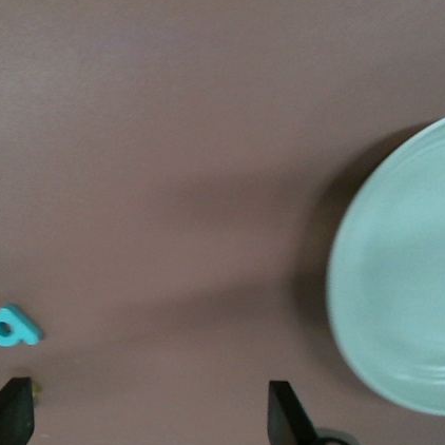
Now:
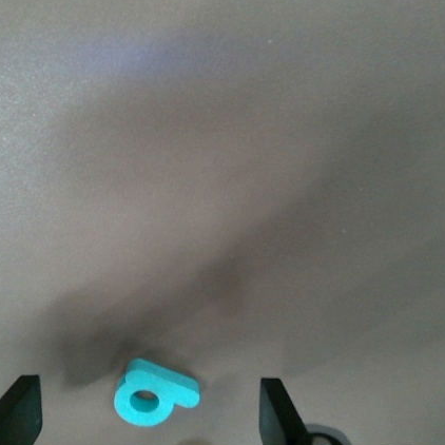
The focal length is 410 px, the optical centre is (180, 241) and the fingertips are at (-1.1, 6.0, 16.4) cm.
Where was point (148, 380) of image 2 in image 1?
[11, 318]
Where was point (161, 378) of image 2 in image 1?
[19, 320]
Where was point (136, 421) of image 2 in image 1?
out of view
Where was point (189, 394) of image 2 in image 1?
[32, 337]
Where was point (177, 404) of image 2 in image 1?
[23, 339]
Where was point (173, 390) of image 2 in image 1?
[23, 330]
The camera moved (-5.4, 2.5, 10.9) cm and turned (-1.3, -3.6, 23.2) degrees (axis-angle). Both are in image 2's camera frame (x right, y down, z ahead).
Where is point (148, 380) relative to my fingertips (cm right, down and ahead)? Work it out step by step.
Match in image 1: (11, 318)
Lens distortion: small
Corrected for the turn = (11, 318) rotated by (1.3, 3.6, -23.2) degrees = (81, 361)
Parallax in x = 81 - 148 = -67 px
Pixels from centre = 81 - 180 = -99 px
Depth = (focal length * move right - pixels from centre * move ahead) / parallax = (410 * (-5.4) - (-99) * 10.9) / (-67) = (-2214 - (-1079.1)) / (-67) = -1134.9 / (-67) = 16.9 cm
Right of the camera = (x - centre x) * depth / focal length = (148 - 180) * 16.9 / 410 = -1.3 cm
Down from the camera = (y - centre y) * depth / focal length = (380 - 241) * 16.9 / 410 = 5.7 cm
Offset = (right, down, depth) - fingertips = (-1.3, 5.7, 16.9) - (-1.1, 6.0, 16.4) = (-0.2, -0.3, 0.5) cm
Between the fingers? maybe
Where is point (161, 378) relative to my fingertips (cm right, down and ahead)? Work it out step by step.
Match in image 1: (19, 320)
Lens distortion: small
Corrected for the turn = (19, 320) rotated by (1.3, 3.6, -23.2) degrees = (89, 360)
Parallax in x = 89 - 161 = -72 px
Pixels from centre = 89 - 180 = -91 px
Depth = (focal length * move right - pixels from centre * move ahead) / parallax = (410 * (-5.4) - (-91) * 10.9) / (-72) = (-2214 - (-991.9)) / (-72) = -1222.1 / (-72) = 17.0 cm
Right of the camera = (x - centre x) * depth / focal length = (161 - 180) * 17.0 / 410 = -0.8 cm
Down from the camera = (y - centre y) * depth / focal length = (378 - 241) * 17.0 / 410 = 5.7 cm
Offset = (right, down, depth) - fingertips = (-0.8, 5.7, 17.0) - (-1.1, 6.0, 16.4) = (0.3, -0.3, 0.6) cm
Between the fingers? maybe
